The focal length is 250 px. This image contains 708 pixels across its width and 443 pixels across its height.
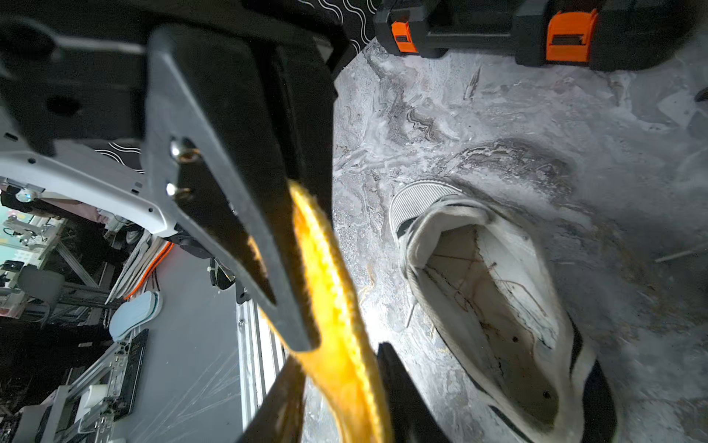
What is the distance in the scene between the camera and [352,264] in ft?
1.103

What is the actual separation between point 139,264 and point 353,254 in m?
0.677

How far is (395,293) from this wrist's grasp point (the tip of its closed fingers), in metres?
0.205

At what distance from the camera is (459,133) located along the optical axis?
32.0 cm

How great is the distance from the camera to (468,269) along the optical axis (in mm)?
237

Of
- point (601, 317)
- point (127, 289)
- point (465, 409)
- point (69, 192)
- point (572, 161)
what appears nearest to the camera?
point (601, 317)

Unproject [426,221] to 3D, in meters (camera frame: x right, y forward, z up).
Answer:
(0.068, 0.203, -0.004)

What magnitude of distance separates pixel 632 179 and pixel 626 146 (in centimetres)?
3.2

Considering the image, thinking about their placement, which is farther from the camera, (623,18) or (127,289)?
(127,289)

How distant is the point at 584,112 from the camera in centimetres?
25.0

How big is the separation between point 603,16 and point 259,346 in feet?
1.715

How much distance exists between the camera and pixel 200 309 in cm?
50.0

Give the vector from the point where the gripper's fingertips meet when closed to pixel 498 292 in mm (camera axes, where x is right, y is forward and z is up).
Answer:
(137, 124, -12)

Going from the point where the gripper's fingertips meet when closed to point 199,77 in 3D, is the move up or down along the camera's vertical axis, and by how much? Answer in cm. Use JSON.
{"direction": "up", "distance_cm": 8.1}

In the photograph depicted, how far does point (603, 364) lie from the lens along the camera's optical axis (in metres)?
0.182

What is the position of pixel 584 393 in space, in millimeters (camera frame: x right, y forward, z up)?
(138, 141, -94)

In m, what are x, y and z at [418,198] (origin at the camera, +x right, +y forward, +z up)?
(0.095, 0.314, 0.021)

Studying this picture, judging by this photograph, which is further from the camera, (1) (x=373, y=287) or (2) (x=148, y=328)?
(2) (x=148, y=328)

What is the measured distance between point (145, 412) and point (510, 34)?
2.656 feet

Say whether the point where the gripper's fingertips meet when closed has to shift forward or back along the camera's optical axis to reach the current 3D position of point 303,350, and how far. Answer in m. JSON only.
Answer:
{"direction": "back", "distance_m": 0.019}

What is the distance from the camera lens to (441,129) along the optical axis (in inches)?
13.31

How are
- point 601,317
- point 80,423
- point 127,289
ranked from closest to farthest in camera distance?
point 601,317, point 80,423, point 127,289

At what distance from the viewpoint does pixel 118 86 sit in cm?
6.3

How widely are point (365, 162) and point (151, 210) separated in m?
0.310

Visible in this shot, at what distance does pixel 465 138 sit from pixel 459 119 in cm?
3.3

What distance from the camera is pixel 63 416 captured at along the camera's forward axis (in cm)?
66.7

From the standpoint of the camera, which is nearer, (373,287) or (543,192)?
(543,192)
